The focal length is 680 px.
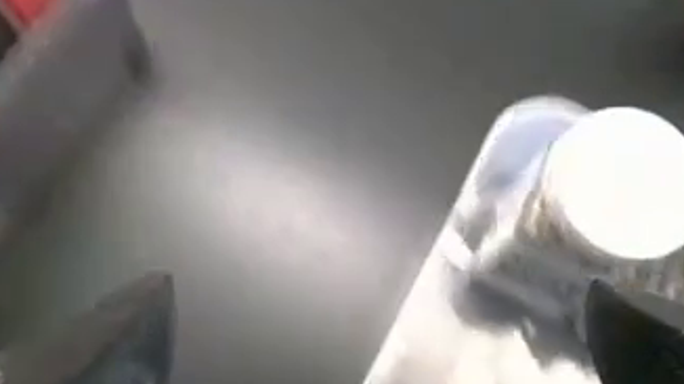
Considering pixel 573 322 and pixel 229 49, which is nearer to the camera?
pixel 573 322

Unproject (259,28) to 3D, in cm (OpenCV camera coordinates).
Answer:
(-4.5, -8.8, 36.5)

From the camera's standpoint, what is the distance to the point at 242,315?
31.8 cm

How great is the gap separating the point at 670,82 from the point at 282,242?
0.226 m

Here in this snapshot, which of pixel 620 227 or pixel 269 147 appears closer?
pixel 620 227

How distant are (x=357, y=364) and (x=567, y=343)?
97 millimetres

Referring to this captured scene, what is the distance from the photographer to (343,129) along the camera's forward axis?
1.148 ft

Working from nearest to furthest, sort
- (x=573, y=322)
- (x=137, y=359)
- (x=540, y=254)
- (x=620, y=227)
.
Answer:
(x=137, y=359) < (x=620, y=227) < (x=540, y=254) < (x=573, y=322)

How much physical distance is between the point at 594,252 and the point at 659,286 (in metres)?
0.039

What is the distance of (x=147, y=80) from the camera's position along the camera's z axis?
35.0cm

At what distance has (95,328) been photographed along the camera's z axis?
83 mm

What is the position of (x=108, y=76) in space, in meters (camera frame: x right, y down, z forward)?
(-0.116, -0.057, 0.332)

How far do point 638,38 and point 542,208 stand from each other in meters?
0.199

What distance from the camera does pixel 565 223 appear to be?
0.215 m

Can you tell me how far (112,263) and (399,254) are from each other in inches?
5.41

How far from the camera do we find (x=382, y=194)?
341 millimetres

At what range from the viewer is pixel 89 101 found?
1.074ft

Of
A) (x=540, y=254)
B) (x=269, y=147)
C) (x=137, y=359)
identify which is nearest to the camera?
(x=137, y=359)

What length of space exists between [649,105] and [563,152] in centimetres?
17.6

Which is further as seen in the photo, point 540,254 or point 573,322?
point 573,322

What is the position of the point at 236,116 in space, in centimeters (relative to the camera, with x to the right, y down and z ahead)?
(-5.4, -3.9, 34.7)

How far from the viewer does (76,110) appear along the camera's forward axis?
320 mm

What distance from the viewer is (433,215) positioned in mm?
339
